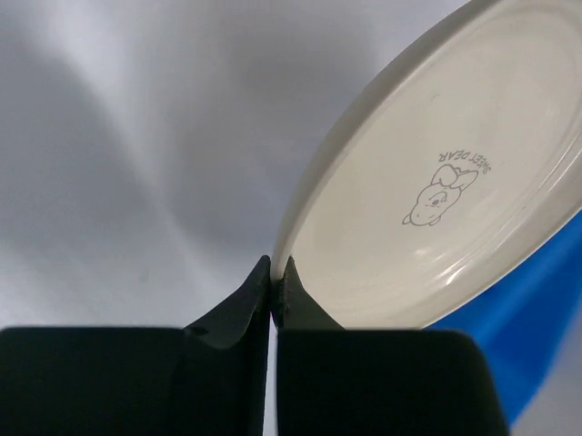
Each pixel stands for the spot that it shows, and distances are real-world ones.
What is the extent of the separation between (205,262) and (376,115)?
0.650 feet

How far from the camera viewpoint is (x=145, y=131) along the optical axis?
0.20m

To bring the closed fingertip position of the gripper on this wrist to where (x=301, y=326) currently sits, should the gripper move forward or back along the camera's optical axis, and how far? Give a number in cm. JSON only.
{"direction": "back", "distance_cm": 7.1}

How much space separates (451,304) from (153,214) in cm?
19.6

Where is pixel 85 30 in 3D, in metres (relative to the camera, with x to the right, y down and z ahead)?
(-0.097, -0.090, 0.166)

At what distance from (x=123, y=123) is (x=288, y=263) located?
0.424 ft

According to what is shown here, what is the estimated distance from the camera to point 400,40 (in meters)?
0.28

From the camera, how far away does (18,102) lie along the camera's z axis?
163mm

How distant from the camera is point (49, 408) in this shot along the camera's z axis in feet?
0.10

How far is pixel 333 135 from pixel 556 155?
0.498 feet

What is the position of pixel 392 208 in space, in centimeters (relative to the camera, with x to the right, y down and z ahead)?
(4.5, -0.6, 16.0)

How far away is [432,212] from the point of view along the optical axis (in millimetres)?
178

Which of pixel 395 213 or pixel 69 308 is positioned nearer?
pixel 395 213

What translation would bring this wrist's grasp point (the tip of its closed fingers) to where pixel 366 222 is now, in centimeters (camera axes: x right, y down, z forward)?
(3.9, -1.6, 0.8)

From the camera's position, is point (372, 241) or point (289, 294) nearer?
point (289, 294)

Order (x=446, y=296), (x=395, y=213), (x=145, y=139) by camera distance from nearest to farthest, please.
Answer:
(x=395, y=213) < (x=145, y=139) < (x=446, y=296)

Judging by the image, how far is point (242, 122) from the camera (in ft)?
0.76

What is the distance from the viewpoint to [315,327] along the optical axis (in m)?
0.08

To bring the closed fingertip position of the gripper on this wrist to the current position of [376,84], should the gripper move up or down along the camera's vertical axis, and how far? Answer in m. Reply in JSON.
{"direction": "up", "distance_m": 0.054}

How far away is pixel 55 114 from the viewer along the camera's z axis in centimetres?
17.3

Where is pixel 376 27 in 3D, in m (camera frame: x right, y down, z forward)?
(0.063, -0.144, 0.264)

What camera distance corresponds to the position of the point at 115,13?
0.558ft

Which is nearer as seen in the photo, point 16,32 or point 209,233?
point 16,32

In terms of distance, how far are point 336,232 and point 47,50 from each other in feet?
0.51

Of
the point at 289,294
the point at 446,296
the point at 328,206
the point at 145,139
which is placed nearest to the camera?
the point at 289,294

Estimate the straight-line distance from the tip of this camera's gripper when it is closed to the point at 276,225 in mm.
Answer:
140

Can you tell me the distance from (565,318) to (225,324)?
0.67 meters
